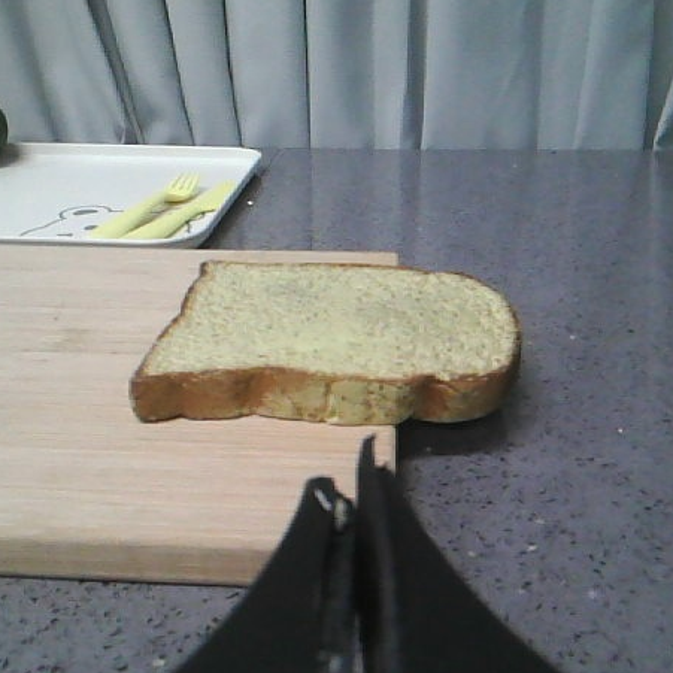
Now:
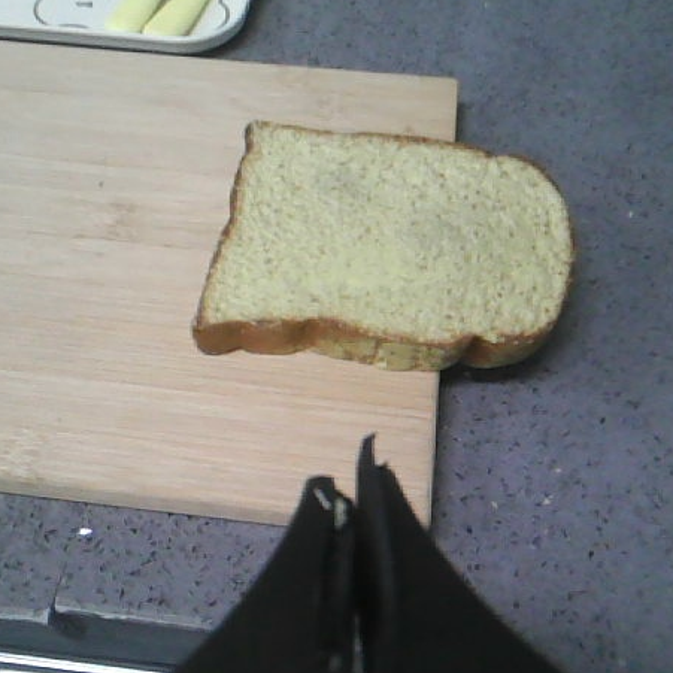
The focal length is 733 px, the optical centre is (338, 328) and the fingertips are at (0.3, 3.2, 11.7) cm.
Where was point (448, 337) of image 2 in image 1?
[400, 377]
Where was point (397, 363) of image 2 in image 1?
[349, 413]
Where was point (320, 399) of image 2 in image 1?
[266, 450]
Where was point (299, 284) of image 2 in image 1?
[245, 347]
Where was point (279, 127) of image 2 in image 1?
[233, 263]
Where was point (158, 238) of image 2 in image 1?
[107, 348]
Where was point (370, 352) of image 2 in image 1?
[321, 403]
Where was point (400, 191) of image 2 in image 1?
[346, 292]
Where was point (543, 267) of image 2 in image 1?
[489, 334]
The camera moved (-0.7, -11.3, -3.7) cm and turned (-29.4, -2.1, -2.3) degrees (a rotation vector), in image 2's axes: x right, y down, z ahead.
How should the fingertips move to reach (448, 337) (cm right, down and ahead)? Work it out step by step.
Same point in image 1: (400, 377)
Lens distortion: small
With the camera's turn undone = (400, 377) rotated by (29.4, 2.1, 2.3) degrees = (442, -20)
Parallax in y = -20 - 337 = -357 px
Pixels from centre = -20 - 328 = -348 px
Depth = (focal length * move down - pixels from centre * move ahead) / parallax = (733 * (-11.3) - (-348) * (-3.7)) / (-357) = (-8282.9 - 1287.6) / (-357) = -9570.5 / (-357) = 26.8 cm
Right of the camera = (x - centre x) * depth / focal length = (448 - 338) * 26.8 / 733 = 4.0 cm
Down from the camera = (y - centre y) * depth / focal length = (337 - 328) * 26.8 / 733 = 0.3 cm
Offset = (right, down, depth) - fingertips = (4.0, 0.3, 26.8) - (0.3, 3.2, 11.7) = (3.7, -2.9, 15.1) cm
If I closed now, would that point be between the fingertips? no
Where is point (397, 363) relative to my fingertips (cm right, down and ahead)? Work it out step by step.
Same point in image 1: (349, 413)
Lens distortion: small
With the camera's turn undone = (349, 413) rotated by (29.4, 2.1, 2.3) degrees = (383, 21)
Parallax in y = 21 - 363 = -342 px
Pixels from centre = 21 - 328 = -307 px
Depth = (focal length * move down - pixels from centre * move ahead) / parallax = (733 * (-11.3) - (-307) * (-3.7)) / (-342) = (-8282.9 - 1135.9) / (-342) = -9418.8 / (-342) = 27.5 cm
Right of the camera = (x - centre x) * depth / focal length = (397 - 338) * 27.5 / 733 = 2.2 cm
Down from the camera = (y - centre y) * depth / focal length = (363 - 328) * 27.5 / 733 = 1.3 cm
Offset = (right, down, depth) - fingertips = (2.2, 1.3, 27.5) - (0.3, 3.2, 11.7) = (1.9, -1.9, 15.8) cm
If I closed now, would that point be between the fingertips? no
